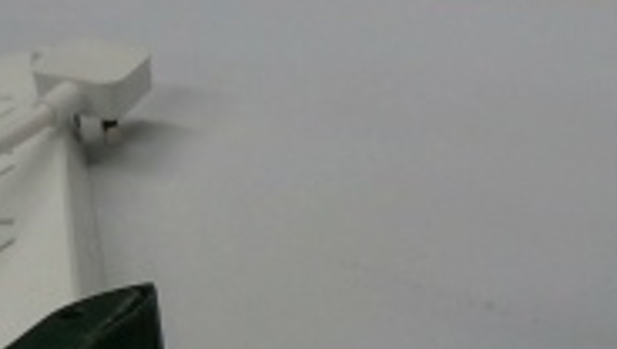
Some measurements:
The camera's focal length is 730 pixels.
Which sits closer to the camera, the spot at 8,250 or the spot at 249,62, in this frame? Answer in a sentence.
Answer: Of the spot at 249,62 and the spot at 8,250, the one nearer the lens is the spot at 8,250.
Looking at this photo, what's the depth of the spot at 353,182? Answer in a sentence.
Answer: As far as I can tell, the spot at 353,182 is 27.3 centimetres from the camera.
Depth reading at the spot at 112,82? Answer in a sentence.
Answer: The distance from the camera to the spot at 112,82 is 29.2 centimetres.
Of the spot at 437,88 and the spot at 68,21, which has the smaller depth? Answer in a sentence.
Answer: For the spot at 437,88 versus the spot at 68,21, closer to the camera is the spot at 437,88.
